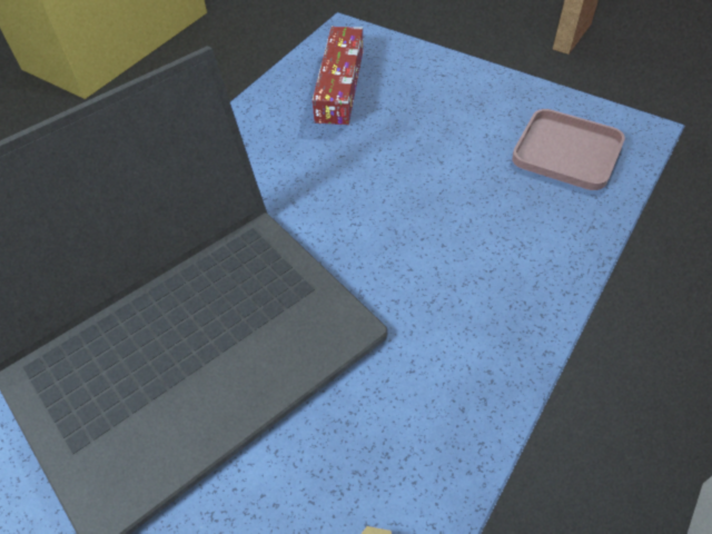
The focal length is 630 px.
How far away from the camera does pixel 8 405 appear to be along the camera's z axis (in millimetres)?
566

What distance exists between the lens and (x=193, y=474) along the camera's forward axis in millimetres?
521

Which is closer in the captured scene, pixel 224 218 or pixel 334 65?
pixel 224 218

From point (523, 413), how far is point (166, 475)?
313 mm

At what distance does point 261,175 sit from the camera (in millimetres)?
757

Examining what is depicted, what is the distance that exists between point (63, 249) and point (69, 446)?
17.5cm

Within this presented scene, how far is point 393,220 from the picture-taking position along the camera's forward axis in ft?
2.314

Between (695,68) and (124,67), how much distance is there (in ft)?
6.691

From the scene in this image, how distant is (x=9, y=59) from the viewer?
2356 mm

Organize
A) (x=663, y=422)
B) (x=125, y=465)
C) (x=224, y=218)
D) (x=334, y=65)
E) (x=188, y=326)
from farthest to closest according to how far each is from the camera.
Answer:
(x=663, y=422) → (x=334, y=65) → (x=224, y=218) → (x=188, y=326) → (x=125, y=465)

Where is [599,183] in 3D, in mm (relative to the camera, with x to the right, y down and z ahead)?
(278, -96, 717)

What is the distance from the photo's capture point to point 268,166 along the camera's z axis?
766 millimetres

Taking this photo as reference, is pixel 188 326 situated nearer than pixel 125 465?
No

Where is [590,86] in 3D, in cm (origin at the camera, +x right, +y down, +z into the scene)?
(80.5, -62.2, 215.7)

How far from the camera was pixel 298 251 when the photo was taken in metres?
0.666

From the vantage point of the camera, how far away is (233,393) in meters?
0.566

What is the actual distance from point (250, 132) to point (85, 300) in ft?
1.027
